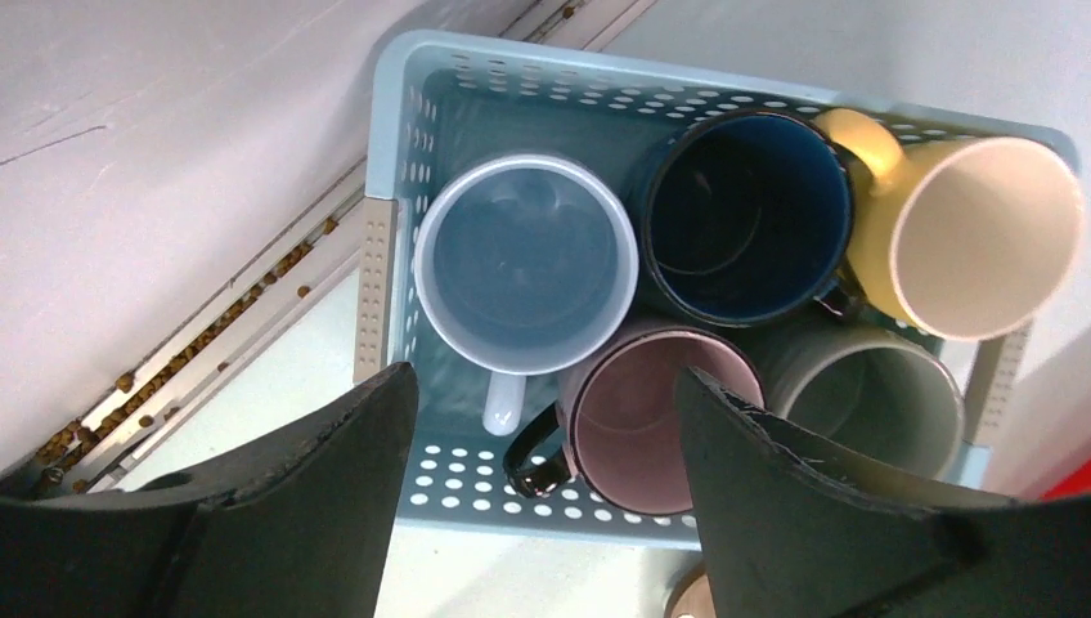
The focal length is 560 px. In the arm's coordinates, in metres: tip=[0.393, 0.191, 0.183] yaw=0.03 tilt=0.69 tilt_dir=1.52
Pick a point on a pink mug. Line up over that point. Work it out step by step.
Pink mug: pixel (615, 415)
Going straight down, the gripper lands at: (528, 292)
Offset right in the image ≈ 0.048 m
Offset up in the image ≈ -0.070 m
Image right, in the arm's axes = (cos(yaw), sin(yaw)) = (cos(0.03), sin(0.03)) = (1.000, 0.030)
Image up, in the arm's axes = (-sin(yaw), cos(yaw)) = (-0.030, 1.000)
Move = offset right × image right + offset up × image up = 0.048 × (1.000, 0.030) + (-0.070) × (-0.030, 1.000) = (0.050, -0.069) m
Goal = tip + move = (0.393, 0.191) + (0.050, -0.069) = (0.443, 0.122) m
Distance to move = √(0.050² + (-0.069)²) = 0.085 m
Already lined up (within 0.02 m)? 0.085 ≥ 0.02, so no
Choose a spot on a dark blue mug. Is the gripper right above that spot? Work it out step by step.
Dark blue mug: pixel (740, 187)
Going straight down, the gripper lands at: (528, 292)
Offset right in the image ≈ 0.116 m
Offset up in the image ≈ 0.057 m
Image right, in the arm's axes = (cos(yaw), sin(yaw)) = (cos(0.03), sin(0.03)) = (1.000, 0.030)
Image up, in the arm's axes = (-sin(yaw), cos(yaw)) = (-0.030, 1.000)
Move = offset right × image right + offset up × image up = 0.116 × (1.000, 0.030) + 0.057 × (-0.030, 1.000) = (0.114, 0.060) m
Goal = tip + move = (0.393, 0.191) + (0.114, 0.060) = (0.507, 0.251) m
Distance to move = √(0.114² + 0.060²) = 0.129 m
Lined up (within 0.02 m)? 0.129 ≥ 0.02, so no
